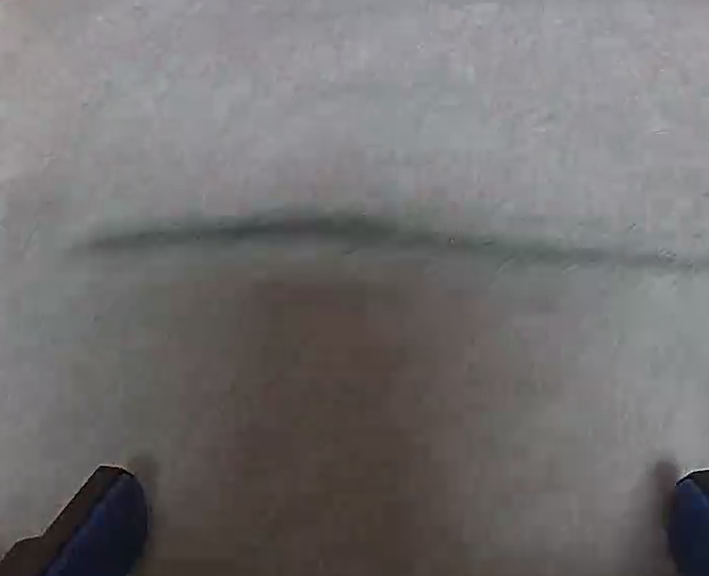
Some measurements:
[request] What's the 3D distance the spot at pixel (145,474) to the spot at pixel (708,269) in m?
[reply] The distance is about 0.136 m.
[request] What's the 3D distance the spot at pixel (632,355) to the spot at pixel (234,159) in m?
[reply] The distance is about 0.111 m.
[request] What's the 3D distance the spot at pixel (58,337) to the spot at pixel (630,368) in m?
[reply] The distance is about 0.127 m.
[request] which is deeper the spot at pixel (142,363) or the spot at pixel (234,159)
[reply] The spot at pixel (234,159) is farther.
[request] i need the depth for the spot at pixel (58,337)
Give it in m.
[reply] I'd say 0.134 m.
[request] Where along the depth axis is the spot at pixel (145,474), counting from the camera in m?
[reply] 0.117 m or so.
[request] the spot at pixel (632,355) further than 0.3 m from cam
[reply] No.
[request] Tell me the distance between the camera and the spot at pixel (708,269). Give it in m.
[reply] Somewhere near 0.136 m.
